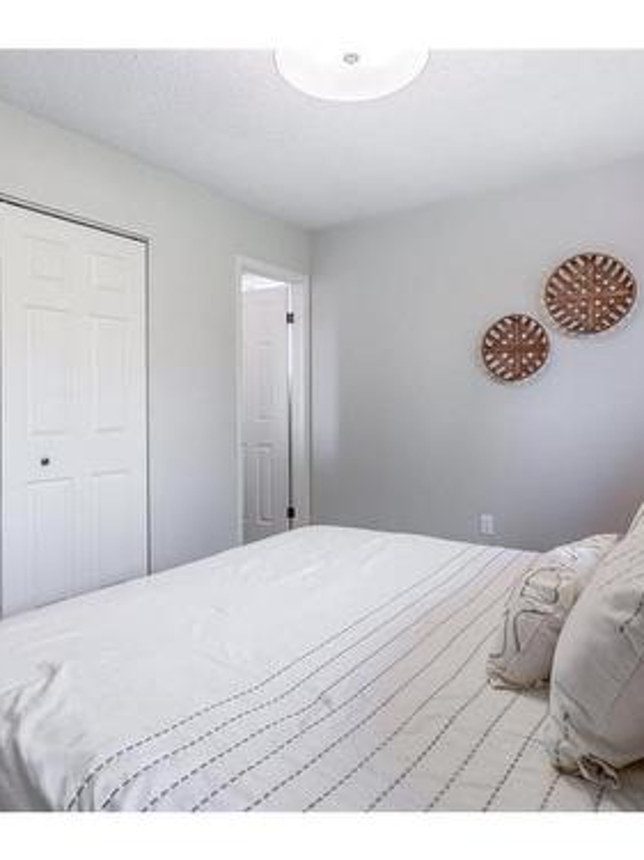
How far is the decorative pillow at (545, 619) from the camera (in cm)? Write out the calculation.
Edge pixels: (587, 537), (510, 689)
Real size ≈ 33.2 cm
Apparent size = sqrt((587 - 510)^2 + (689 - 537)^2) = 170 px
Focal length ≈ 560 px
Distance = focal length * real size / apparent size = 560 * 33.2 / 170 = 109.4 cm
